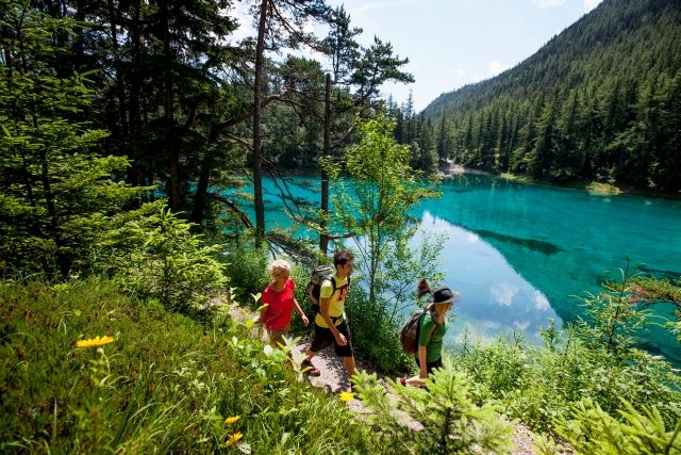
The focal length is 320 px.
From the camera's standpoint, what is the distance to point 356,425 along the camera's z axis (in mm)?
2148

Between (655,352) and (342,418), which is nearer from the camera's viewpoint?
(342,418)

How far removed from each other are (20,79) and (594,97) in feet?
290

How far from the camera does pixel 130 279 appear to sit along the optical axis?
10.8 feet

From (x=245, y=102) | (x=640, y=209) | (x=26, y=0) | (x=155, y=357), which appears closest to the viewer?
(x=155, y=357)

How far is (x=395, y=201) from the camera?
7.12 metres

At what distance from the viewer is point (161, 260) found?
3.49 metres

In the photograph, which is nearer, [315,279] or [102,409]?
[102,409]

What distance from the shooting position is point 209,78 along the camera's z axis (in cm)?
938

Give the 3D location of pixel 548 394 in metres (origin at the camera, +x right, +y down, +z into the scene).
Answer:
(3.28, 2.63, 5.07)

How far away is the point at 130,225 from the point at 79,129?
1163mm

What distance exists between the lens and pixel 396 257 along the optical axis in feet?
25.4

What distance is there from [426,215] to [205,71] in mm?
31834

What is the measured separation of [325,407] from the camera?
2.19m

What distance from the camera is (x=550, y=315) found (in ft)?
48.4

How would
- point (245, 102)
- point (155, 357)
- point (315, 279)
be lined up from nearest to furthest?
point (155, 357) → point (315, 279) → point (245, 102)

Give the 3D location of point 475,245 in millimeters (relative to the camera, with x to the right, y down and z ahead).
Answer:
(10766, 1447, 25766)

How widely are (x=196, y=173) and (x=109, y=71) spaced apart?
371cm

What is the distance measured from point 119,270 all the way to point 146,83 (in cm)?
804

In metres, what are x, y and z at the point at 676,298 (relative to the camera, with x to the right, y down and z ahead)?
(7.44, 1.58, 7.14)

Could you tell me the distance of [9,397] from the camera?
1.35 metres

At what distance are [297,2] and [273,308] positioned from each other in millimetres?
10104

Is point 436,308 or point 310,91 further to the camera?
point 310,91
